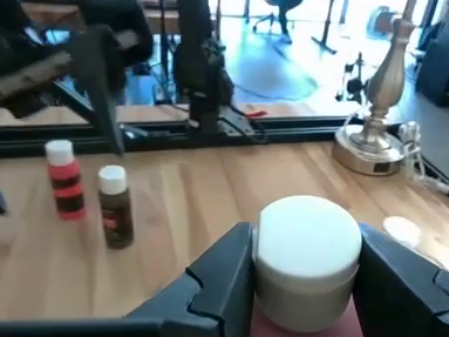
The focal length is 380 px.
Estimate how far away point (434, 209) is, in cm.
59.7
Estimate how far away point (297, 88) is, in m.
3.112
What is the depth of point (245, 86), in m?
2.992
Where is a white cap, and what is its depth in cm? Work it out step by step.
Location: (307, 250)
Endpoints: (297, 331), (314, 196)
Apparent span = sqrt((314 - 297)^2 + (331 - 196)^2) = 136 px
True span ≈ 3.3 cm
Distance = focal length * true span / apparent span = 380 * 3.3 / 136 = 9.2 cm
